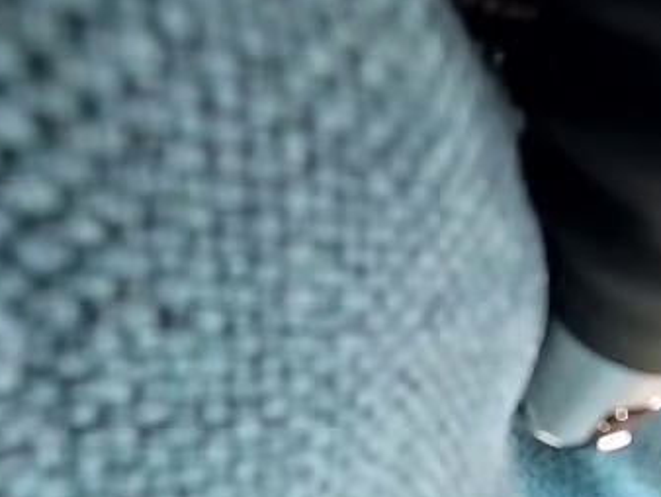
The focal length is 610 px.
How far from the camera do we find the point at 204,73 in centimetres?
5.1

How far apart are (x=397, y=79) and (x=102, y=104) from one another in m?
0.023

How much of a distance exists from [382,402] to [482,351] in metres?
0.014

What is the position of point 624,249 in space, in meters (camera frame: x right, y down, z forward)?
(0.030, 0.000, 0.059)

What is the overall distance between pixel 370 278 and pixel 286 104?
0.017 m

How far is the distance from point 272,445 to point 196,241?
1.9 centimetres

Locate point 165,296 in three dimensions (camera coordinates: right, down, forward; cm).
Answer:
(-1.3, 0.4, 5.2)

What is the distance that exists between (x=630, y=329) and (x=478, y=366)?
0.059 feet

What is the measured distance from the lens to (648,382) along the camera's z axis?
6.9 cm

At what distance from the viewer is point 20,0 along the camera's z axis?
0.047 m

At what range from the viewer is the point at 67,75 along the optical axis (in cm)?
4.9

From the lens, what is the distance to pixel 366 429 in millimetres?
60

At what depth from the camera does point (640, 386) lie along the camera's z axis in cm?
7.0

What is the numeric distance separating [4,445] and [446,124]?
44 mm

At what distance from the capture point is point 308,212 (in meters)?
0.055

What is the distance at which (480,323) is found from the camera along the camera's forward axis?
0.066m

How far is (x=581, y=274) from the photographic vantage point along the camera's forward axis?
6.5 cm

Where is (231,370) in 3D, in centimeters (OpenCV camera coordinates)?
(-0.8, 1.1, 5.4)
